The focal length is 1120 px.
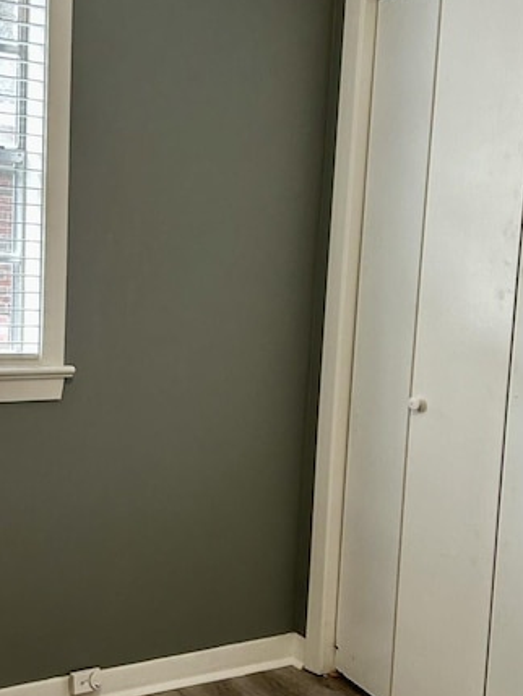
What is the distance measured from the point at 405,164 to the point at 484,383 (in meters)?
0.65

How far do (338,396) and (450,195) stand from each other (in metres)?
0.70

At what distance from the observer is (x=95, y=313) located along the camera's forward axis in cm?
298

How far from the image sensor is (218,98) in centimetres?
312

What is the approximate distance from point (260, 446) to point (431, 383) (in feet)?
1.95

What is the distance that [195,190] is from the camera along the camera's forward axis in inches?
122

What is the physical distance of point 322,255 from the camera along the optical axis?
3368 millimetres

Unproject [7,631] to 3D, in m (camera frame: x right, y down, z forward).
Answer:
(-0.68, 0.76, 2.94)

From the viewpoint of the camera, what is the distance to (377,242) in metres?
3.20

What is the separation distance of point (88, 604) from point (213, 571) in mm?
409

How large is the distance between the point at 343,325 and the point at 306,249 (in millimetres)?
264

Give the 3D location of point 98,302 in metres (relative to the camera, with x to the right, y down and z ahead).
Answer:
(-0.44, -0.12, 2.98)

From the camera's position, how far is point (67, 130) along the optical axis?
2.85 metres

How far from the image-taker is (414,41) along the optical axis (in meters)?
3.06

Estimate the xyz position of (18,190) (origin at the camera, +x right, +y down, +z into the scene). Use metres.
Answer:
(-0.62, -0.40, 2.85)

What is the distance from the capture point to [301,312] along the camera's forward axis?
133 inches

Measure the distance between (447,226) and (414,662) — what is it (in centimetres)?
120

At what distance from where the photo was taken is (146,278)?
306 centimetres
